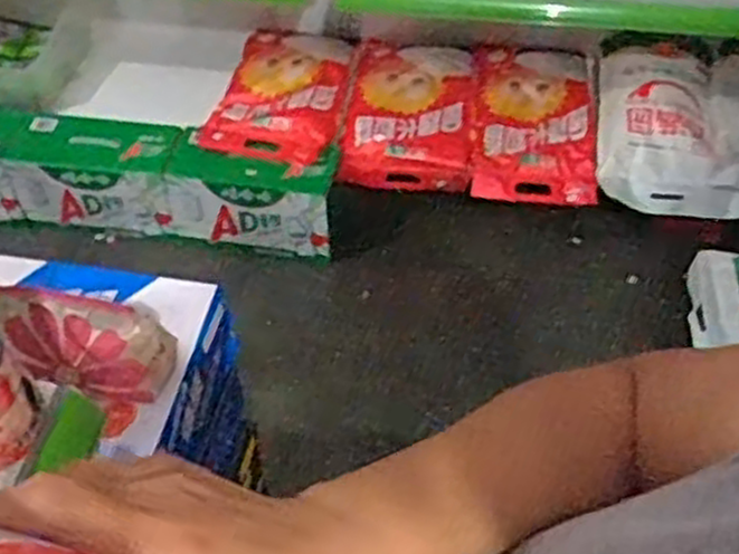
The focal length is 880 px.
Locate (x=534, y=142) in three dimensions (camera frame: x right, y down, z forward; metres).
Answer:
(0.349, -0.284, 1.838)

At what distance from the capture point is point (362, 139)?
1898 mm

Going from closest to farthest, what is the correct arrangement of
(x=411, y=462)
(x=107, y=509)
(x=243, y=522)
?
(x=107, y=509), (x=243, y=522), (x=411, y=462)

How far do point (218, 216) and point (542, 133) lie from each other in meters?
0.72

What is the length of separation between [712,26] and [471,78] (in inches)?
21.04

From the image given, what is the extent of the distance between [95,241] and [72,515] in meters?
1.93

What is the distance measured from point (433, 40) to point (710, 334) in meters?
0.94

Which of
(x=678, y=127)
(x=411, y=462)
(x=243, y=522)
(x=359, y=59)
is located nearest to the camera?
(x=243, y=522)

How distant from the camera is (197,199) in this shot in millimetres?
1882

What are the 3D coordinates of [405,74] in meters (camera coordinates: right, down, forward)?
(0.081, -0.457, 1.968)

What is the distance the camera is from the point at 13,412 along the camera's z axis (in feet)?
2.02

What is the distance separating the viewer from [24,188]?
1972 millimetres

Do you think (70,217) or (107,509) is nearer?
(107,509)

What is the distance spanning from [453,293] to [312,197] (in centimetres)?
42.3

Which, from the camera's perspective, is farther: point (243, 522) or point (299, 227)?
point (299, 227)

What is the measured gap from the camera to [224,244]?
2.01m

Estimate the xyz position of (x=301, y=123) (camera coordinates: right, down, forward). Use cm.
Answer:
(-14.7, -33.4, 190.8)

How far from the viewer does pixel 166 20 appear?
2.21m

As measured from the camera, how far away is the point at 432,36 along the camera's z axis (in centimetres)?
207.2

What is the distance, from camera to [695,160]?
6.027 feet

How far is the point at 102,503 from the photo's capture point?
0.805 ft

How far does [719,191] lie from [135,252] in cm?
131.1
